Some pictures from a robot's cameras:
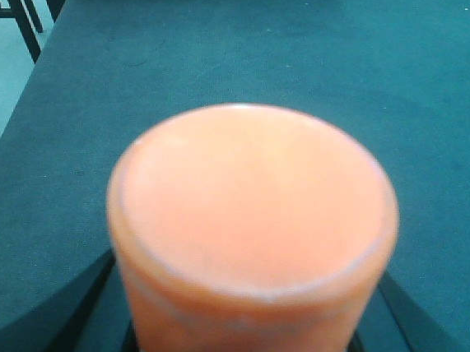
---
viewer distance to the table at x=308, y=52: 0.70 meters
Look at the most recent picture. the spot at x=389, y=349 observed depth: 0.08 meters
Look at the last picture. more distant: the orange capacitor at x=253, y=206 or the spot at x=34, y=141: the spot at x=34, y=141
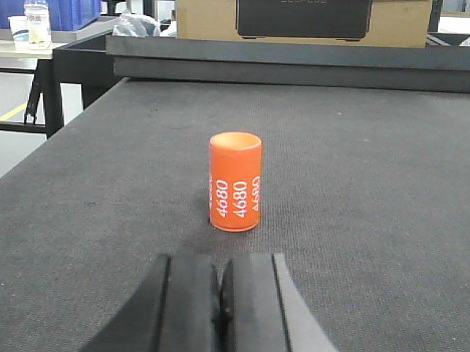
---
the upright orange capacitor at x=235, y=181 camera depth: 0.42 meters
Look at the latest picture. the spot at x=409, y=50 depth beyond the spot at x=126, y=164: 0.31 meters
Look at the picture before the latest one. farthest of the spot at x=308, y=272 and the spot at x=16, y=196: the spot at x=16, y=196
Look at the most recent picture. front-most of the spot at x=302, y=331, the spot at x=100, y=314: the spot at x=302, y=331
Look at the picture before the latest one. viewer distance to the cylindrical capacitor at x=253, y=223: 0.07 meters
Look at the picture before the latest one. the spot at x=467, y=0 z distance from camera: 0.81 meters
